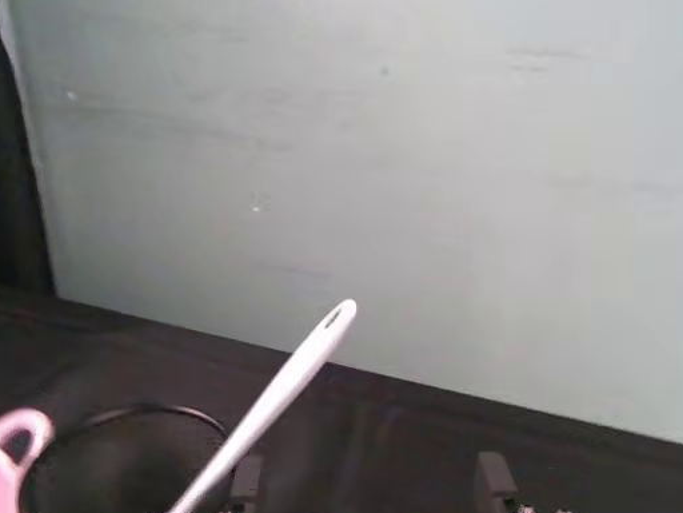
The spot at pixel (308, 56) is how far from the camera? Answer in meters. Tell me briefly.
The spot at pixel (308, 56) appears at a camera distance of 0.699 meters.
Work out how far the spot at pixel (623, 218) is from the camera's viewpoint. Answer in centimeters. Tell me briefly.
Measured from the camera, the spot at pixel (623, 218) is 65.1 centimeters away.
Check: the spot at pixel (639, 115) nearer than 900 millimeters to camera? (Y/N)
Y
